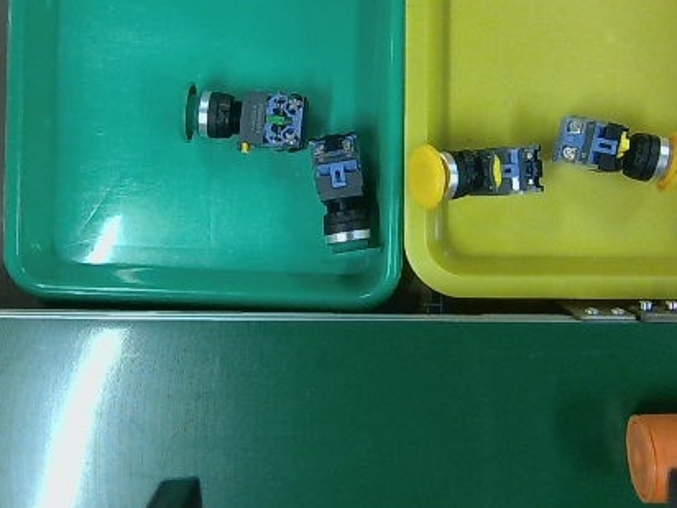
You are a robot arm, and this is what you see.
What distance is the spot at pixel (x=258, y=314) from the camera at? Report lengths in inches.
The spot at pixel (x=258, y=314) sits about 17.7 in away.
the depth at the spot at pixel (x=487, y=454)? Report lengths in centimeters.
Approximately 43.9 cm.
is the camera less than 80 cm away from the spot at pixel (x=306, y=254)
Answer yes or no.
Yes.
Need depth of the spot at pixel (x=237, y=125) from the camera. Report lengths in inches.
18.9 in.
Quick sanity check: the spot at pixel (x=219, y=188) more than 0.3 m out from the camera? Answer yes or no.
Yes.
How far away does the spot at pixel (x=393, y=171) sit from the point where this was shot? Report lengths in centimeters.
Around 47.4 cm.
